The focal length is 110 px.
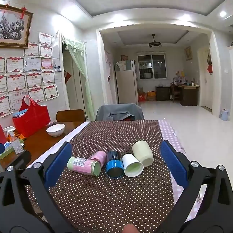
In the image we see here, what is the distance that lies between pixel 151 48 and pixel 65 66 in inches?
156.36

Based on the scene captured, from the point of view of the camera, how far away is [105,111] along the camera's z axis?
48.34 inches

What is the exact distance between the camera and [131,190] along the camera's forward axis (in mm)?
317

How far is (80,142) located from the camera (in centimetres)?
67.0

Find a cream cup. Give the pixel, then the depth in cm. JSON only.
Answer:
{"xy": [142, 150], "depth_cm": 43.1}

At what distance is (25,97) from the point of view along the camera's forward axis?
3.001ft

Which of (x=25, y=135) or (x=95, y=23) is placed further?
(x=95, y=23)

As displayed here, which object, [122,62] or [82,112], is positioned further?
[122,62]

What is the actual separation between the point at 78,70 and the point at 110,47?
6.184 feet

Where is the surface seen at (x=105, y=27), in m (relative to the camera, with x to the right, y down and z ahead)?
(-0.263, -2.165, 2.054)

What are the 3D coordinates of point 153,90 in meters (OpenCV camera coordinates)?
(1.732, -1.181, 4.884)

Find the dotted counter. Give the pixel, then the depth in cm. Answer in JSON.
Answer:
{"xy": [108, 197], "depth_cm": 29.9}

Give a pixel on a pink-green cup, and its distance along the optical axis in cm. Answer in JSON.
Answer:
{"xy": [84, 166], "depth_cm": 38.1}

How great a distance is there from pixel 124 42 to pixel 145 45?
3.292 ft

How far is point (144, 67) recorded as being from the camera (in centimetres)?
466.0

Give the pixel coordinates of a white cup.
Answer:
(132, 166)

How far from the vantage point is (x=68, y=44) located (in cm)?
159.7

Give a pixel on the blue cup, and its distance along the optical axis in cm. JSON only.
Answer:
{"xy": [114, 166], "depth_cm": 37.2}

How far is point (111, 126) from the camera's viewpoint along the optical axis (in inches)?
33.91

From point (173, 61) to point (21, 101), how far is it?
5494 mm

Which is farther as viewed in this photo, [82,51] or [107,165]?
[82,51]

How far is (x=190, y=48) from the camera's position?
3005 millimetres
